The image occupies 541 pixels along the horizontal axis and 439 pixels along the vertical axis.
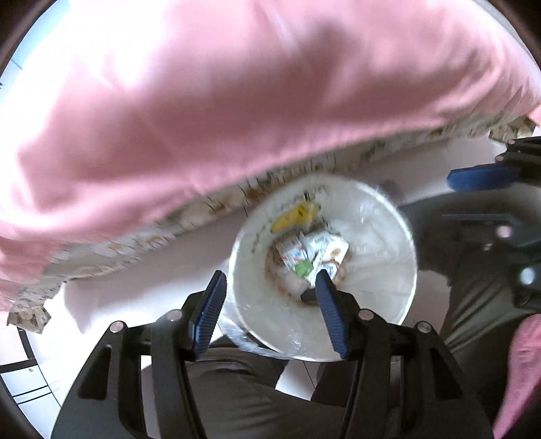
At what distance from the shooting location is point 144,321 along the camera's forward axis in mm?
485

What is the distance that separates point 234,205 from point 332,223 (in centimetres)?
21.0

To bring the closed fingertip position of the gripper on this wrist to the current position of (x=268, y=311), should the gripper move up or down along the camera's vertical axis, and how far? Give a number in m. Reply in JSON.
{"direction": "down", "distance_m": 0.102}

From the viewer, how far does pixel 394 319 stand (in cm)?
23.2

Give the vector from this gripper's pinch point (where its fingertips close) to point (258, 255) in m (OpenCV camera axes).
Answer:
(-0.025, 0.021, 0.239)

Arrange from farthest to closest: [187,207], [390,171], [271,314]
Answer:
1. [390,171]
2. [271,314]
3. [187,207]

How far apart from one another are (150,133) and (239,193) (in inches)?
6.39

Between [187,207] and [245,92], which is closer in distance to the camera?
[245,92]

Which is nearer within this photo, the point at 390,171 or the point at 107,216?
the point at 107,216

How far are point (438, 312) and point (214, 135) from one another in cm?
79.8

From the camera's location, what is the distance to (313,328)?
12.00 inches

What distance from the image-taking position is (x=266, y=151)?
0.435ft

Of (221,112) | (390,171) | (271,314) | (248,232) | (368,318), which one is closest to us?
(368,318)

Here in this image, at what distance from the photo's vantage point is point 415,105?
12.1 centimetres

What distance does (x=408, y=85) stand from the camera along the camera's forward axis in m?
0.10

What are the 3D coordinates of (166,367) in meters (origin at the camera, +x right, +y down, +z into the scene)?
(-0.033, 0.045, 0.047)

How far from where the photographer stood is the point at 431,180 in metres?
0.50

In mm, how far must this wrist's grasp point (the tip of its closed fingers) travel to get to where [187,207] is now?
123

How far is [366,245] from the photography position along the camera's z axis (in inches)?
14.10

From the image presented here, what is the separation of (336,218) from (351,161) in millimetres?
134

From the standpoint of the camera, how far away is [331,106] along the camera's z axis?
0.11m

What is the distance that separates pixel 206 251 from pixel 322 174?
14.63 inches

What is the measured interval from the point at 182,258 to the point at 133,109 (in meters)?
0.50

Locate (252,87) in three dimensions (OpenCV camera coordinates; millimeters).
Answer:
(-10, -67, 85)

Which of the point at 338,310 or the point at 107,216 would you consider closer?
the point at 338,310

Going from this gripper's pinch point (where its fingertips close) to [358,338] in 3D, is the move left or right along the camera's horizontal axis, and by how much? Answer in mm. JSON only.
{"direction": "right", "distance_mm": 32}

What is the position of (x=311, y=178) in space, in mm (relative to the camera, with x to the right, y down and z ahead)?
(50, -58, 256)
